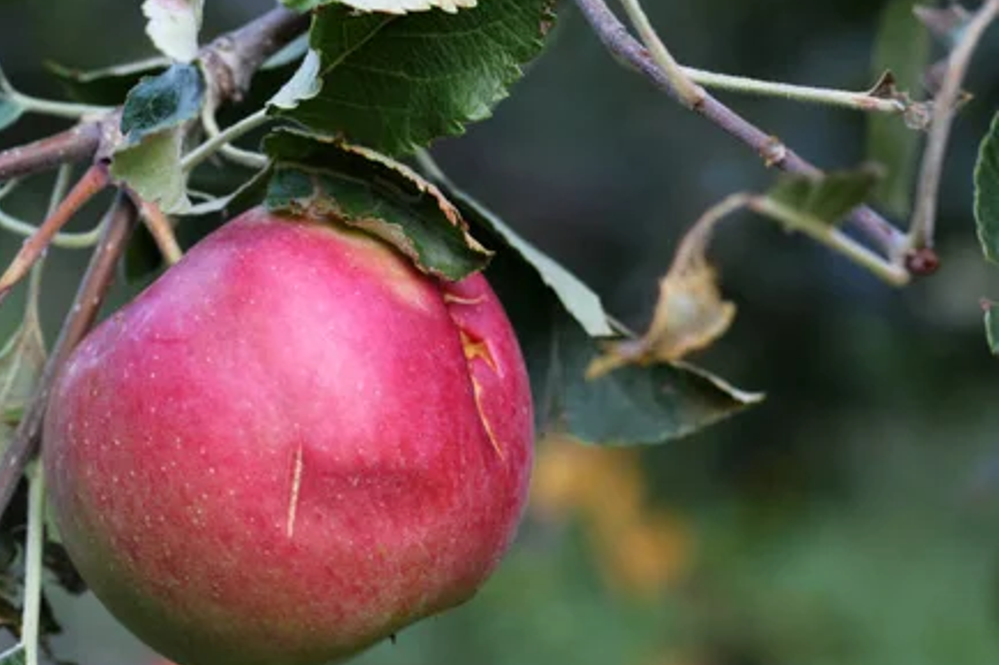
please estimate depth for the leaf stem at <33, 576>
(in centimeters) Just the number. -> 39.8
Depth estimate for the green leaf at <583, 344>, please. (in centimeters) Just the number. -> 43.1
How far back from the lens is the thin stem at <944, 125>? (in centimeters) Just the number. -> 37.6
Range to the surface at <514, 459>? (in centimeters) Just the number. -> 39.1
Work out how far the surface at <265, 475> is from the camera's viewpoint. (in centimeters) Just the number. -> 37.0
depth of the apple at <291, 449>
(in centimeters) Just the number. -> 36.9
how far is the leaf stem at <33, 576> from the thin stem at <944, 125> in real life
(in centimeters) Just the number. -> 15.7
